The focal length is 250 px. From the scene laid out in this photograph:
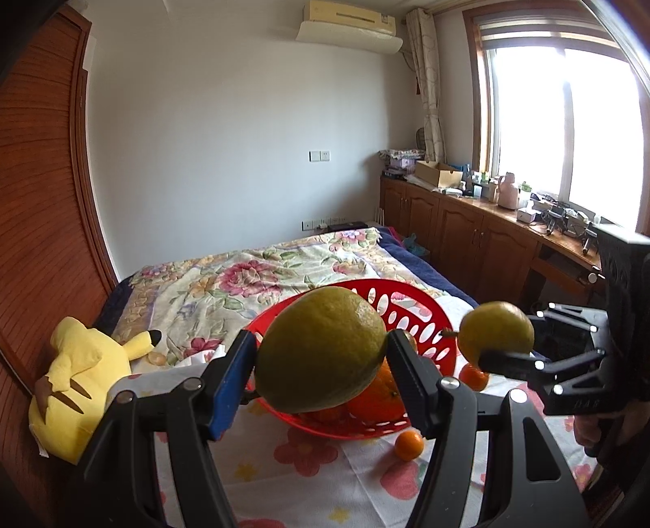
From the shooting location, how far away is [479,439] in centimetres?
20.5

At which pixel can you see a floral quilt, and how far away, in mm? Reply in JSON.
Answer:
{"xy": [228, 280], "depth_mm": 1054}

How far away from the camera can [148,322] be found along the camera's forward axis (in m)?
0.73

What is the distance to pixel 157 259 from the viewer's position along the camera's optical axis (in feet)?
5.90

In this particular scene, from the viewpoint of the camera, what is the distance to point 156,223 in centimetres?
167.1

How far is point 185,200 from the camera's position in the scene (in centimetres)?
168.6

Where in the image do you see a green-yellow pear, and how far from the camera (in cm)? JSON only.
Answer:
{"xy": [321, 345], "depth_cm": 9.6}

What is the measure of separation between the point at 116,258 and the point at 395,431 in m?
2.38

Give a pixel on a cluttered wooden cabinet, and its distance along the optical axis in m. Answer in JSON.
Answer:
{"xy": [488, 228], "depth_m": 1.201}

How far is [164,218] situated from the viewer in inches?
66.11

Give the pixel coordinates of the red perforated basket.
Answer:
[419, 313]

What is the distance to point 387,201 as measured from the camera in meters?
2.15

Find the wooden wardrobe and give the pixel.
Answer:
[41,203]

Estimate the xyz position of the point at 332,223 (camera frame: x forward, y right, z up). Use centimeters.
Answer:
(222.2, 8.7, 41.1)

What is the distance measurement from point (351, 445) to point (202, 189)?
1.94 metres

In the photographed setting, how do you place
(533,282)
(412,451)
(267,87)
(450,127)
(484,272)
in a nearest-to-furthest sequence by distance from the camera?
(412,451), (533,282), (484,272), (267,87), (450,127)

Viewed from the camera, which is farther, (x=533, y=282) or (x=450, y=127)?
(x=450, y=127)

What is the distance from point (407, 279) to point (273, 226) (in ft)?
4.40

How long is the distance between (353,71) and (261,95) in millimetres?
806

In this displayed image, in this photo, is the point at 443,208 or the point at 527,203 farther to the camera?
the point at 443,208

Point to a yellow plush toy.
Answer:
(81, 378)

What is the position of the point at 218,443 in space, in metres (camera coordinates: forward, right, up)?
(0.222, -0.123, -0.205)

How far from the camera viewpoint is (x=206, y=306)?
0.90 m
